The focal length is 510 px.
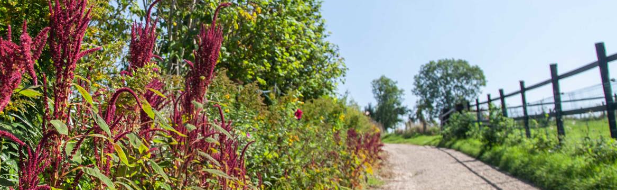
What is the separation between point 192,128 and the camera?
7.41ft

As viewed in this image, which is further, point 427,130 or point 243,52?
point 427,130

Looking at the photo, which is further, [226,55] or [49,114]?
[226,55]

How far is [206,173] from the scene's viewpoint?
287cm

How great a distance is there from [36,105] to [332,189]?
3715 millimetres

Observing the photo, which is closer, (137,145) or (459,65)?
(137,145)

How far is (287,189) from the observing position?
4.49m

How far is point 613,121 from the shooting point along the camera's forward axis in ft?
26.4

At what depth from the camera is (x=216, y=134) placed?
3.37 meters

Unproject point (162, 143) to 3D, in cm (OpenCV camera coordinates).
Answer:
(-75, 25, 255)

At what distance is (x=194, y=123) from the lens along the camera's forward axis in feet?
8.71

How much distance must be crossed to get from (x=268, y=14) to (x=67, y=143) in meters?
7.25

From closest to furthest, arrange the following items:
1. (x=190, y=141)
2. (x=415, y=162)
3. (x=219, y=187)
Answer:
(x=190, y=141) < (x=219, y=187) < (x=415, y=162)

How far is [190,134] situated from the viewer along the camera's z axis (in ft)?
8.34

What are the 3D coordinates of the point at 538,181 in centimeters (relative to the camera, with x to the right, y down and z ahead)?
(308, 118, 768)

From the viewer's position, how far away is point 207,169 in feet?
8.14

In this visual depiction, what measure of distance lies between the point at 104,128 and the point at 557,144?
9172 mm

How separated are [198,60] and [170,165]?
563mm

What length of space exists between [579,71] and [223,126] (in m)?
8.04

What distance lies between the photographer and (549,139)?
9.55 metres

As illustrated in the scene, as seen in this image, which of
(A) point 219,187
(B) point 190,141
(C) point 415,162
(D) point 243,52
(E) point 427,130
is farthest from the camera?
(E) point 427,130

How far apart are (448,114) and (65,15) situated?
25442mm

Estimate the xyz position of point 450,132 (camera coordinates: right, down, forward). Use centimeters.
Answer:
(504, 133, 1981)
